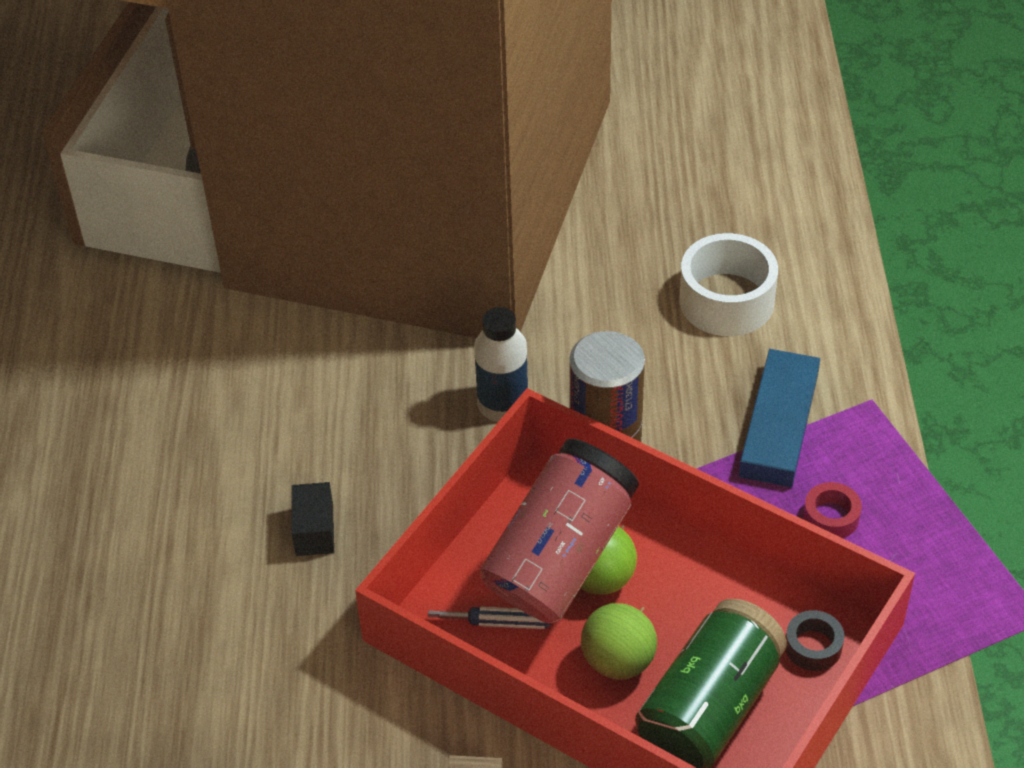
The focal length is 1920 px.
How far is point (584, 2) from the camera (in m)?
1.858
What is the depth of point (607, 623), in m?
1.565
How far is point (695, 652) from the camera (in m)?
1.537
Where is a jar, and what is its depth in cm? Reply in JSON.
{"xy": [559, 530], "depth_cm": 154.8}
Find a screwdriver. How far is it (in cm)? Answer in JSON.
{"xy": [493, 617], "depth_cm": 162.7}
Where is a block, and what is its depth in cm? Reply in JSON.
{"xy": [779, 418], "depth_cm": 175.5}
